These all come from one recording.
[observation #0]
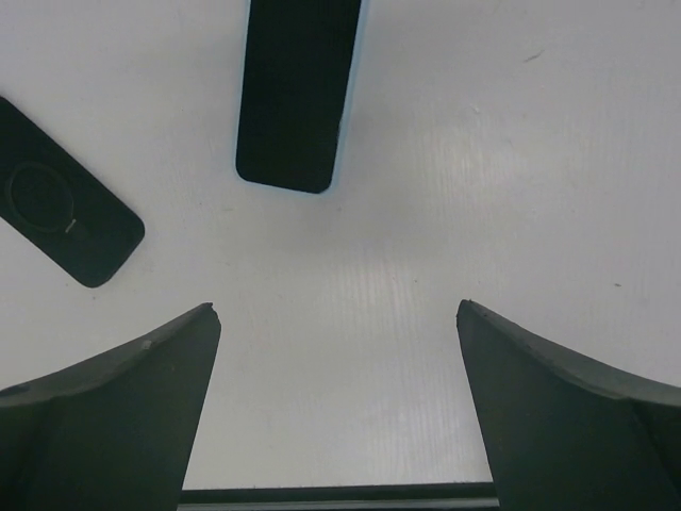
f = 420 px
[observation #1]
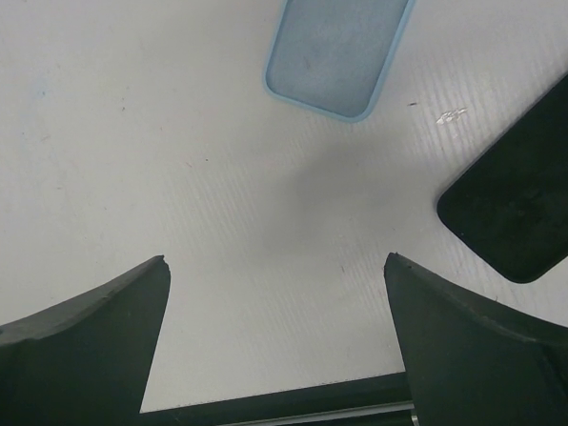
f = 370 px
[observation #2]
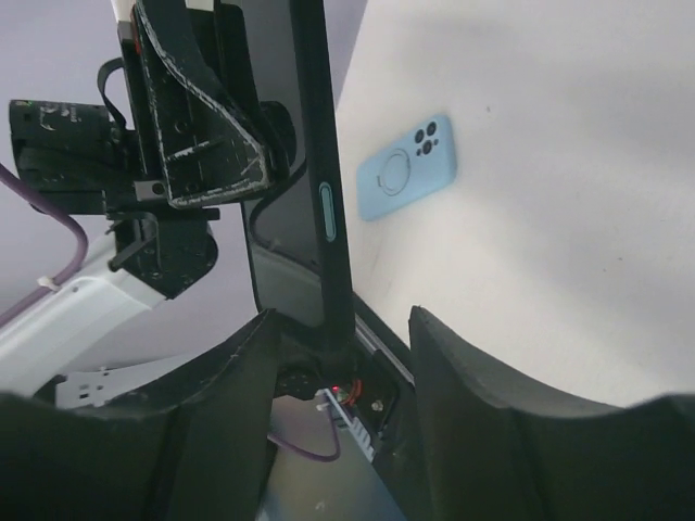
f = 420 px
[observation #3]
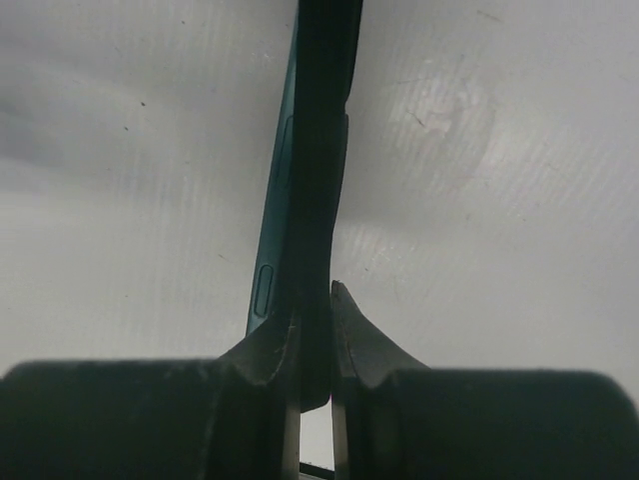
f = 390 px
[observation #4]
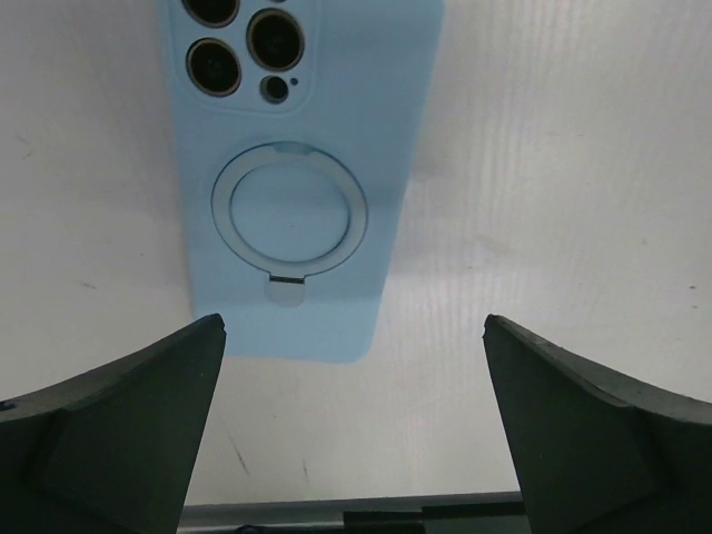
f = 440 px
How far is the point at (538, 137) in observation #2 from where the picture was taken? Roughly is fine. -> 37 cm.
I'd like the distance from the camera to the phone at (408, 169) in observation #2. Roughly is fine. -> 49 cm.
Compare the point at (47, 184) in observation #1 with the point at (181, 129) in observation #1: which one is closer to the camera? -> The point at (181, 129) in observation #1.
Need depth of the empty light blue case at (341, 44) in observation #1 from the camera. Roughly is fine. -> 23 cm.
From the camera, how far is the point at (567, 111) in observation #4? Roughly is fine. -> 15 cm.
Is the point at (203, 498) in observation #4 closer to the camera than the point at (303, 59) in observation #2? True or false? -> False.
